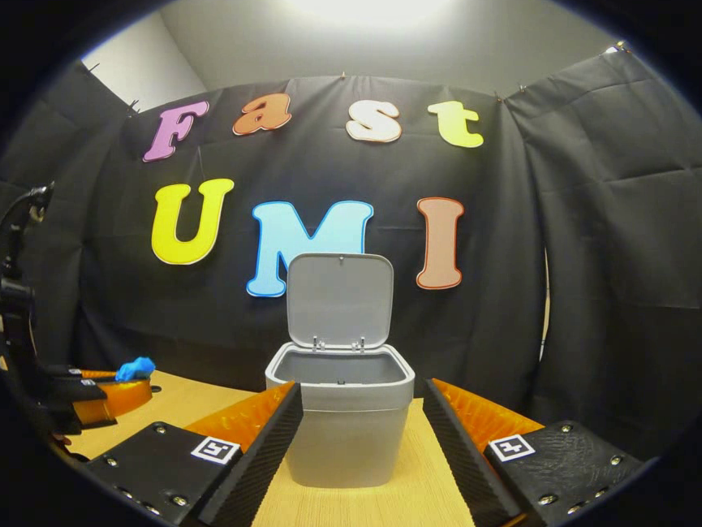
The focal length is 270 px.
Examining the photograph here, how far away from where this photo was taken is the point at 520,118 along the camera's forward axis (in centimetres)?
70.1

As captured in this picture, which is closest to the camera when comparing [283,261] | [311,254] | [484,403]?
[484,403]

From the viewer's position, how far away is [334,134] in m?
0.746

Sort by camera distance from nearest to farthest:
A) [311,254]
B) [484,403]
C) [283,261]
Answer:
[484,403] → [311,254] → [283,261]

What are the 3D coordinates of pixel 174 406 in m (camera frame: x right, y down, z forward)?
(-0.497, 0.434, 0.478)

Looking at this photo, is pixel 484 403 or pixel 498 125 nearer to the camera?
pixel 484 403

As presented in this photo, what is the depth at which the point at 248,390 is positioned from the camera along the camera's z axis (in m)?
0.685

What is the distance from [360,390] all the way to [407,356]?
1.669ft

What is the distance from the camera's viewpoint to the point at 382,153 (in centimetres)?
74.3

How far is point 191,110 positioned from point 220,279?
81.4 cm

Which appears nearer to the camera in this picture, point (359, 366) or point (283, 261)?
point (359, 366)

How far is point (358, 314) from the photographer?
0.469 metres

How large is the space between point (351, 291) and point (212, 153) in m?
0.738

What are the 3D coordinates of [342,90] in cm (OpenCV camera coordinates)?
(-4.0, -74.0, 76.7)

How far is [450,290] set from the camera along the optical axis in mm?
738

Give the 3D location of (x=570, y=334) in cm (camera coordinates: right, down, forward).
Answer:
(64.2, 22.6, 52.3)

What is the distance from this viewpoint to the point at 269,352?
68.9cm

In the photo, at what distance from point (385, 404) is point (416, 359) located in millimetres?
505

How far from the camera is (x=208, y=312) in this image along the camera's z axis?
2.245ft

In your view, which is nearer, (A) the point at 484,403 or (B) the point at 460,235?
(A) the point at 484,403

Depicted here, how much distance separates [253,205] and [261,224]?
0.249 ft

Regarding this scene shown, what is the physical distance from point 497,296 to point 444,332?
0.218 metres

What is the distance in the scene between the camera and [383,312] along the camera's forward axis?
47.1 cm
